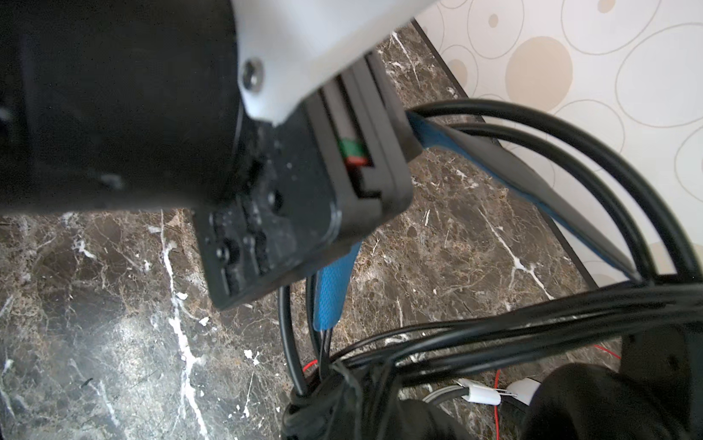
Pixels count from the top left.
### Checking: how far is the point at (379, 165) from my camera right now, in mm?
That's 63mm.

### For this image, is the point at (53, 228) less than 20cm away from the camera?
No.

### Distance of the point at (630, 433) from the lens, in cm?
I'd estimate 9.1cm.

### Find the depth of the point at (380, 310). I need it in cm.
That's 38.4cm.

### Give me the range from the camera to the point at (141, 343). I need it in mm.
Approximately 334mm.

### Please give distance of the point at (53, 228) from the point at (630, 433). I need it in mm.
Around 516mm, point to point.

